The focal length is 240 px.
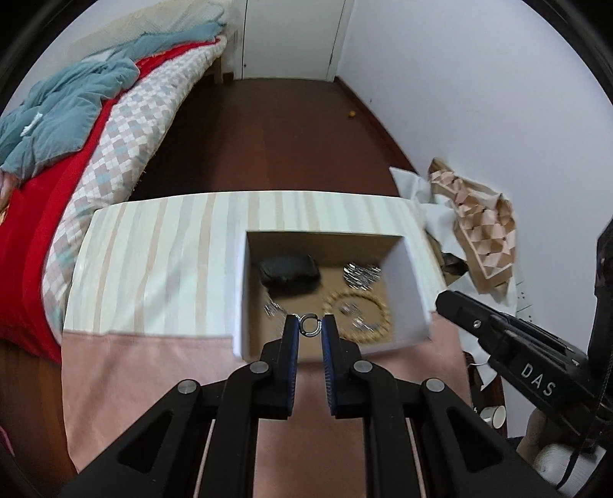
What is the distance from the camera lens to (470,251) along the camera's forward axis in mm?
656

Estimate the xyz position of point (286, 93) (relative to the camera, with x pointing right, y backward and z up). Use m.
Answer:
(-0.178, -1.507, 1.310)

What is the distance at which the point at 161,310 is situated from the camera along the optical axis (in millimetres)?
234

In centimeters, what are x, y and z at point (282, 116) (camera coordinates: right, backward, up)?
(-16.8, -129.2, 91.1)

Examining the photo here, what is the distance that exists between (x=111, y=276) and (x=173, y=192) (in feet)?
2.574

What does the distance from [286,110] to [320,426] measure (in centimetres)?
164.6

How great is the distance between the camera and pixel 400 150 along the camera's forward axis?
1181 mm

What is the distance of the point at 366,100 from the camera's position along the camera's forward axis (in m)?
1.414

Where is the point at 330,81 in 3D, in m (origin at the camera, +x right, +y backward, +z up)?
(0.213, -1.809, 1.746)

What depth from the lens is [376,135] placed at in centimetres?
135.7

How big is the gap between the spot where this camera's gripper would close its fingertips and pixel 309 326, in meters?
0.005

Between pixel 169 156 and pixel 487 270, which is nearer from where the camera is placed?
pixel 487 270

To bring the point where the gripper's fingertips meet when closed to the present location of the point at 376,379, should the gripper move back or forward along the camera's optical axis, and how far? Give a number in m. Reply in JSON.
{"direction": "back", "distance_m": 0.064}

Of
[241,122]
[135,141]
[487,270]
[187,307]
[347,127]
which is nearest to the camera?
[187,307]

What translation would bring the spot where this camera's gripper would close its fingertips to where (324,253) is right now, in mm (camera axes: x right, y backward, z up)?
(19, -140, 43)

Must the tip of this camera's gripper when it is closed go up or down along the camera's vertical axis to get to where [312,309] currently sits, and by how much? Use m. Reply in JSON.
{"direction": "down", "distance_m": 0.023}

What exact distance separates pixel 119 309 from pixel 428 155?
4.117ft

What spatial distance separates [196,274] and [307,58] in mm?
2246

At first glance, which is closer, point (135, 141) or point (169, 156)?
point (135, 141)

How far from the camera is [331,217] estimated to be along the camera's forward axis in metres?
0.342

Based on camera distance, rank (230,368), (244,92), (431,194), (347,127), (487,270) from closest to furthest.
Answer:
1. (230,368)
2. (487,270)
3. (431,194)
4. (347,127)
5. (244,92)

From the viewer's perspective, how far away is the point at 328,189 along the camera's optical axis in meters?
1.021

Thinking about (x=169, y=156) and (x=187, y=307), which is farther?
(x=169, y=156)

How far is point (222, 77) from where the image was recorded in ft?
4.863

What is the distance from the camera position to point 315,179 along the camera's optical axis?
1.038 m

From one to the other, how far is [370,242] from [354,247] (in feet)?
0.065

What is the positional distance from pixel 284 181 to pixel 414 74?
93.3 centimetres
